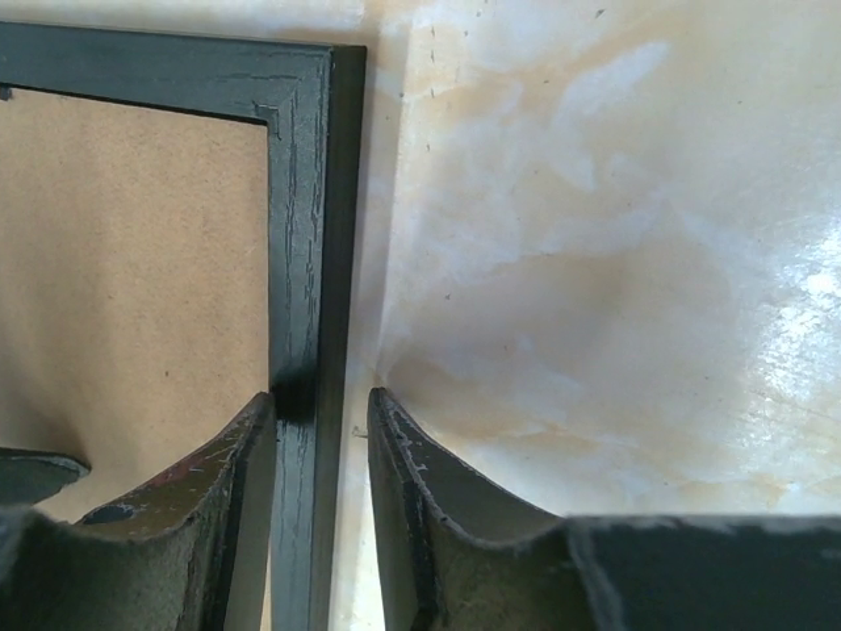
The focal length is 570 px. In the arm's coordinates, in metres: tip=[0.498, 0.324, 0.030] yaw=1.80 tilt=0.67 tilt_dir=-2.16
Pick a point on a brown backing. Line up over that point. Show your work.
Brown backing: pixel (25, 235)
Spot straight below the gripper: (323, 397)
Offset right in the image ≈ -0.115 m
Offset up in the image ≈ 0.029 m
Image right, in the arm's axes = (cos(yaw), sin(yaw)) = (cos(1.80), sin(1.80)) = (-0.227, 0.974)
Image up, in the arm's axes = (-sin(yaw), cos(yaw)) = (-0.974, -0.227)
Move = offset right × image right + offset up × image up = -0.115 × (-0.227, 0.974) + 0.029 × (-0.974, -0.227) = (-0.002, -0.119) m
Target = tip + move = (0.498, 0.324) + (-0.002, -0.119) = (0.496, 0.205) m
Length of the move = √((-0.002)² + (-0.119)²) = 0.119 m
Already lined up (within 0.02 m)? 0.119 ≥ 0.02, so no
